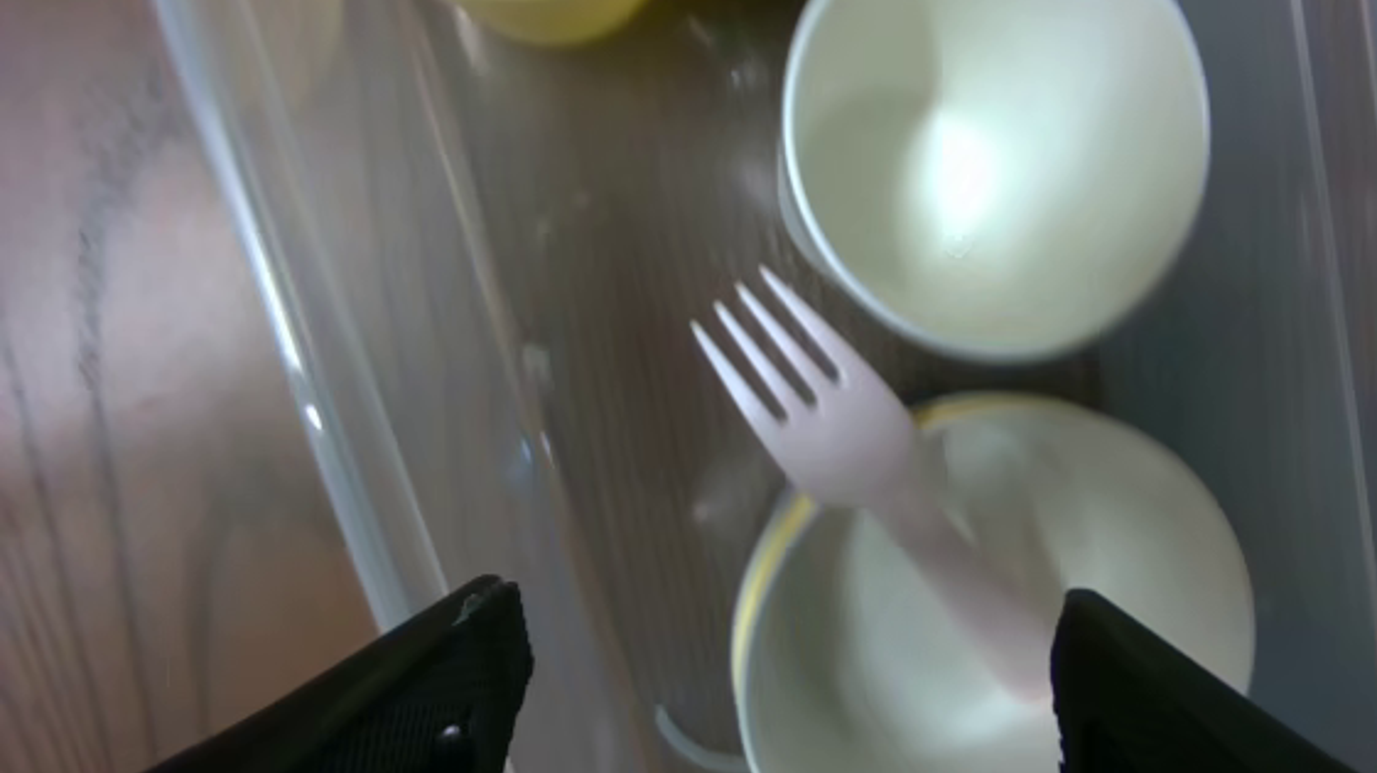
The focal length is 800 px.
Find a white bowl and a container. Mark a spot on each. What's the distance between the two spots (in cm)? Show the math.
White bowl: pixel (963, 136), depth ≈ 21.7 cm
Container: pixel (504, 199), depth ≈ 20.9 cm
Gap across the image ≈ 12.4 cm
Depth gap = 21.7 - 20.9 = 0.8 cm
Straight-line distance = sqrt(gap across the image^2 + depth gap^2) = sqrt(12.4^2 + 0.8^2) = 12.4 cm
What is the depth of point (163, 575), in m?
0.21
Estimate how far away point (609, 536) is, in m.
0.22
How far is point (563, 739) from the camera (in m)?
0.23
